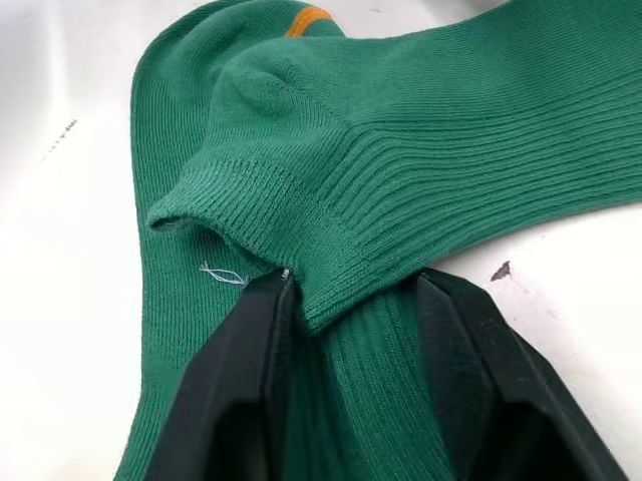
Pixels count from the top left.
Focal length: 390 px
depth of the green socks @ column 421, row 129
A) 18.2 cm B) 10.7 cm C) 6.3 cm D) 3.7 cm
B) 10.7 cm

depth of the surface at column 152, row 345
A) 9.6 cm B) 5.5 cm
A) 9.6 cm

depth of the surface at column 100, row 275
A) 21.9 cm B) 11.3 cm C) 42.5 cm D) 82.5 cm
B) 11.3 cm

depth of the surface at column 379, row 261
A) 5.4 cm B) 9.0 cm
B) 9.0 cm

